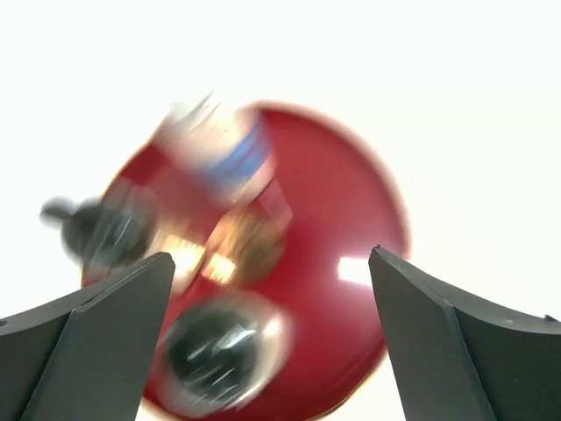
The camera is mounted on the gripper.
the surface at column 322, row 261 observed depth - 31.2cm
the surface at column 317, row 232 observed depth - 32.2cm
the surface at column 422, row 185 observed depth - 32.2cm
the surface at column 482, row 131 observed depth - 33.1cm
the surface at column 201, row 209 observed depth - 34.9cm
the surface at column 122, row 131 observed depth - 40.4cm
